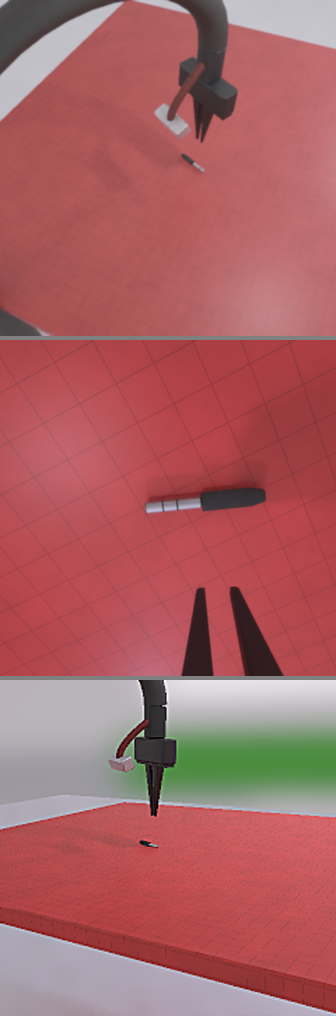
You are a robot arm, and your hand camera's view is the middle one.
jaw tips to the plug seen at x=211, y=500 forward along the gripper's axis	5.6 cm.
